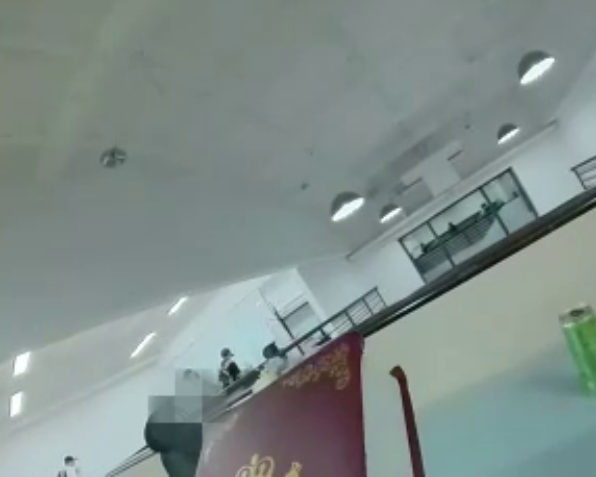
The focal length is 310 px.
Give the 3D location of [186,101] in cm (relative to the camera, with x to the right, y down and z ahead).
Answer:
(-103.2, -129.8, 294.3)

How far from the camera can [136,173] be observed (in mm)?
3186

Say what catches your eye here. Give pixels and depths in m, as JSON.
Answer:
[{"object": "book", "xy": [294, 442], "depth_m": 0.113}]

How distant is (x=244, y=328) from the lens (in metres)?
5.587

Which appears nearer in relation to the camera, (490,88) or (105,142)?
(105,142)

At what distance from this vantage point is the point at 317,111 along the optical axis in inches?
159.95

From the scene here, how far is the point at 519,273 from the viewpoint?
56.9 cm

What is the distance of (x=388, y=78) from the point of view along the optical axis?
4142 mm

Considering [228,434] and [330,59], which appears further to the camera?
[330,59]

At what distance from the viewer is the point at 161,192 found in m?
3.553

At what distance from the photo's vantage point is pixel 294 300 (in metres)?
5.750

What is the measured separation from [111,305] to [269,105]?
8.530ft

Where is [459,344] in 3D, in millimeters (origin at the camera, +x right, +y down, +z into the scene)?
(372, 231, 626)

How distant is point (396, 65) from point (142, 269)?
12.772 ft

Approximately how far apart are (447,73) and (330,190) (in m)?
2.702

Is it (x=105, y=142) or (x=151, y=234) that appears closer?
(x=105, y=142)

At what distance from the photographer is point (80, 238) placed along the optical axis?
8.707ft

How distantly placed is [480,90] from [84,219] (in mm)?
6178
